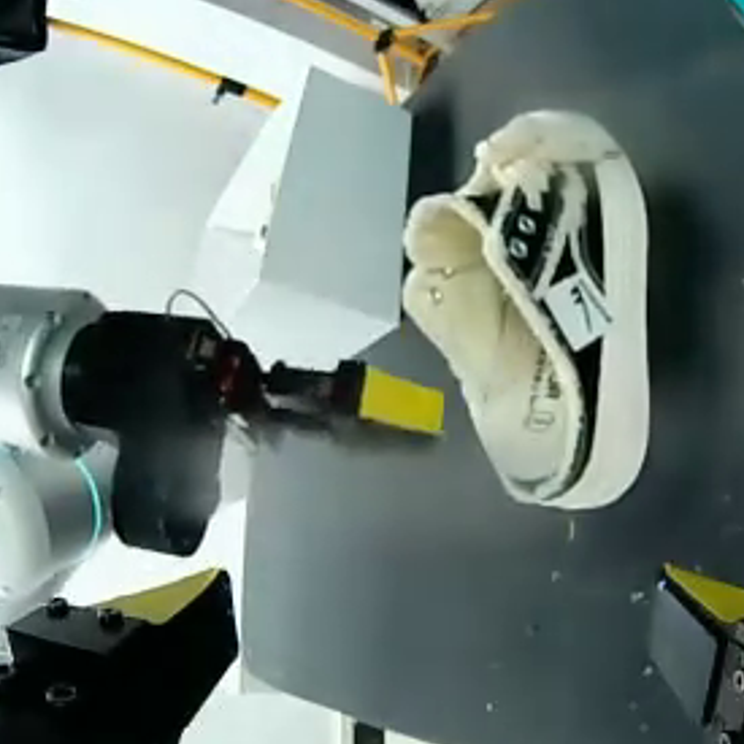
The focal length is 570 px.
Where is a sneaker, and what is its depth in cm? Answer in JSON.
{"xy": [526, 285], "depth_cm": 27.1}
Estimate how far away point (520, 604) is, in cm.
32.9
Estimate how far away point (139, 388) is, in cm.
23.6
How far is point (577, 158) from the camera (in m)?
0.31
